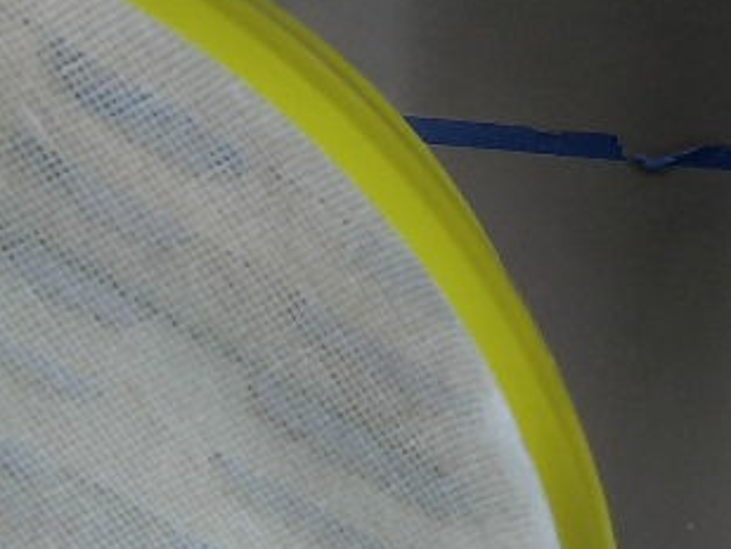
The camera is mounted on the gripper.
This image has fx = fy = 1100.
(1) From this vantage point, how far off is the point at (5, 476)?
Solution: I'd say 17.8cm.
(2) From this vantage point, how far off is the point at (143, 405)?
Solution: I'd say 17.4cm.
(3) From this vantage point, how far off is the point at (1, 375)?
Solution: I'd say 17.5cm.
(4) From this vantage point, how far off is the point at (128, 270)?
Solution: I'd say 16.9cm.
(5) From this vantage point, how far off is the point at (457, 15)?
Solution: I'd say 41.7cm.
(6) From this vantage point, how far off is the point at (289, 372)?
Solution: I'd say 17.1cm.
